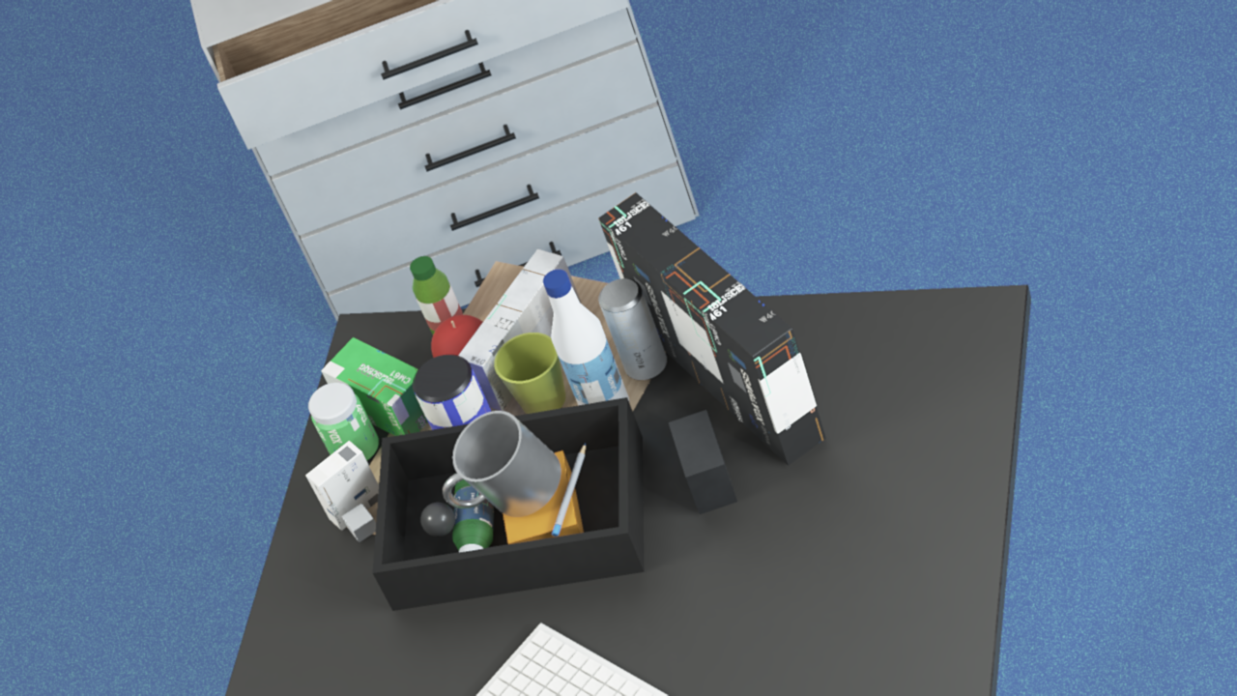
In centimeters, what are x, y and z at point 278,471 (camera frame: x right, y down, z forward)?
(-56.3, 20.4, 447.0)

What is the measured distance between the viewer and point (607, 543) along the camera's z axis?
3.030 metres

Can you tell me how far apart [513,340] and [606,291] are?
0.141 m

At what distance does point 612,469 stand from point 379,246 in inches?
54.28

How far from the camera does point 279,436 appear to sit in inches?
178.01

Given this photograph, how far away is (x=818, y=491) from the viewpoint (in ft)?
10.116

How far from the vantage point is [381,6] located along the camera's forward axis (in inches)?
166.68

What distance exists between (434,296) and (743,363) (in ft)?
1.593

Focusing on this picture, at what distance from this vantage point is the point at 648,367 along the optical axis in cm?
324.0

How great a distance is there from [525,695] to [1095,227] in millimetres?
1744

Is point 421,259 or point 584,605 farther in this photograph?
point 421,259

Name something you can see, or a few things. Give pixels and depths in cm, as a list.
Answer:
- bottle [433,292]: 332.8 cm
- box [344,483]: 318.7 cm

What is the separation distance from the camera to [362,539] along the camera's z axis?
3.205 meters

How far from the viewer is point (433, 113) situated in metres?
4.297

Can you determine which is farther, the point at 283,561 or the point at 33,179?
the point at 33,179

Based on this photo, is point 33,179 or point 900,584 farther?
point 33,179

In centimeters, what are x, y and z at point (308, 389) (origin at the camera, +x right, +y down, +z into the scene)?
(-52.6, 7.0, 457.7)

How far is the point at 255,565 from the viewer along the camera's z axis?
4.347 meters
